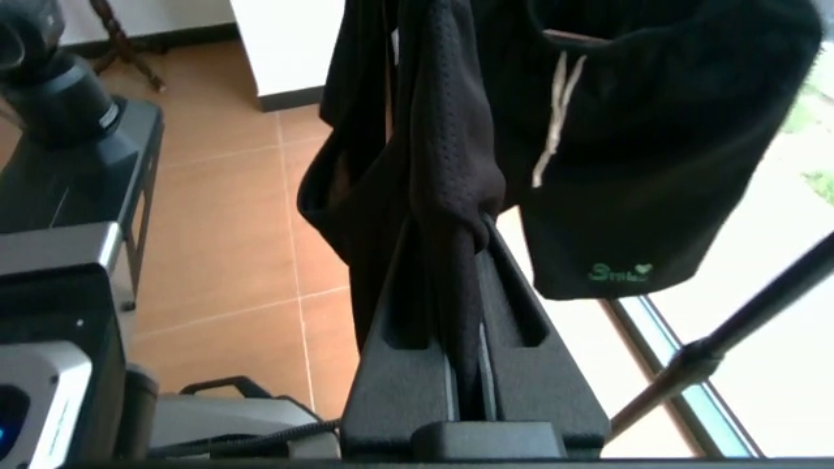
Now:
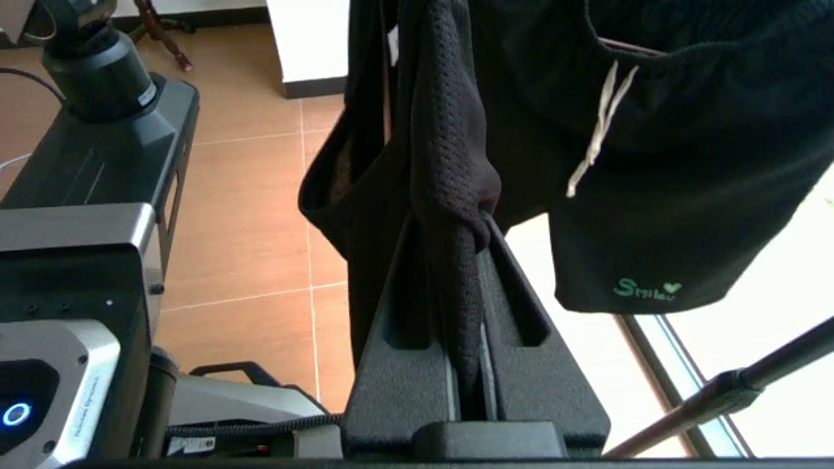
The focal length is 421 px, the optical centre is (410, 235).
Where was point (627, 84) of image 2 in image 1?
[577, 73]
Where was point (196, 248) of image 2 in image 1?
[180, 267]
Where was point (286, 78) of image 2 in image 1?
[260, 92]
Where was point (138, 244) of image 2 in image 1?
[106, 263]
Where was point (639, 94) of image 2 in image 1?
[589, 82]
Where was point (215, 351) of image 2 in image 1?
[206, 369]
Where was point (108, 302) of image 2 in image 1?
[79, 323]
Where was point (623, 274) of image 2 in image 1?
[596, 259]
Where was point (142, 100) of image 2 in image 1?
[104, 122]
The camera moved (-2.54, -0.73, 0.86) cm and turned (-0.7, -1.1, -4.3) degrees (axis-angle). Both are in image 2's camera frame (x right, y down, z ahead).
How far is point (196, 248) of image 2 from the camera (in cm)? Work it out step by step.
Same point in image 1: (180, 267)
Lens distortion: small
Without the rotation = (180, 267) rotated by (0.7, 1.1, 4.3) degrees = (189, 245)
Parallax in x = 189 − 196 = -7 px, too small to triangulate
Depth by eye ≈ 141.8 cm
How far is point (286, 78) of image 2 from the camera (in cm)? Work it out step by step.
Same point in image 1: (260, 92)
Lens distortion: small
Without the rotation = (260, 92) rotated by (0.7, 1.1, 4.3) degrees = (280, 77)
Parallax in x = 280 − 286 = -6 px, too small to triangulate
Depth by eye ≈ 197.8 cm
